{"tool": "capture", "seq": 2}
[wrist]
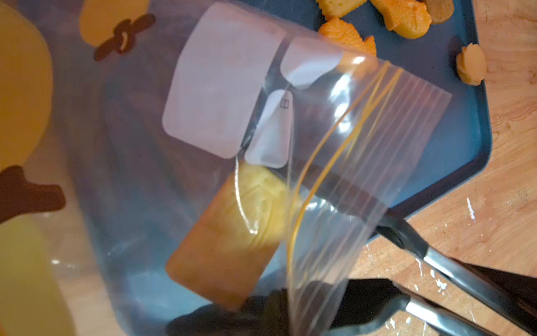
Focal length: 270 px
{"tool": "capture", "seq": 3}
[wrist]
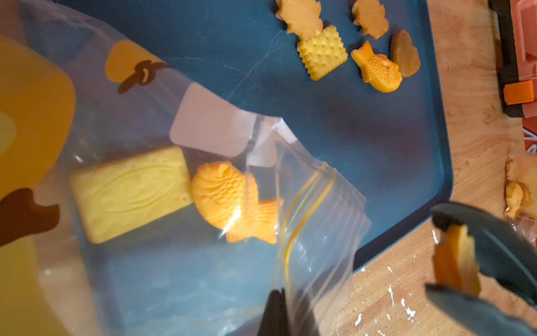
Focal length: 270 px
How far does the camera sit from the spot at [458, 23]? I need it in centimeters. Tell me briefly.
Approximately 38.3 cm.
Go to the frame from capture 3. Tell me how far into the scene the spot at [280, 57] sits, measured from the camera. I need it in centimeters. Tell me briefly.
Estimated at 21.6 cm.
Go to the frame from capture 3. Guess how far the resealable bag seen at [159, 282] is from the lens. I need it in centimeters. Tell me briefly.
Somewhere near 17.5 cm.
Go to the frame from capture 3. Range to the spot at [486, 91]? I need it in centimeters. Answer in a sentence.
The spot at [486, 91] sits about 42.9 cm away.
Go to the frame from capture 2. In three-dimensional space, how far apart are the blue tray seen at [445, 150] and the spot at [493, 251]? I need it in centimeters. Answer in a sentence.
It comes to 15.6 cm.
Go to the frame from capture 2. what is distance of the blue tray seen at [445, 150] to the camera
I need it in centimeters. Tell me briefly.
Around 27.2 cm.
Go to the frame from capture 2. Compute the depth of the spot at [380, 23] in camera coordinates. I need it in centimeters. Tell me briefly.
Looks like 23.1 cm.
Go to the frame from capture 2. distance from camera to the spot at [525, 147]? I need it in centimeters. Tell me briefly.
Approximately 36.0 cm.
